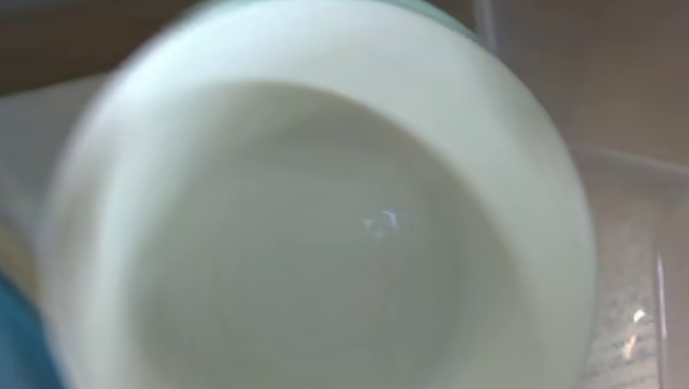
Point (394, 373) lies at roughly 17.8 cm from the camera.
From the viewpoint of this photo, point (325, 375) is 17.8 cm away.
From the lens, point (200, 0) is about 19.0 cm away.
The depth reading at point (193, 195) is 16.8 cm.
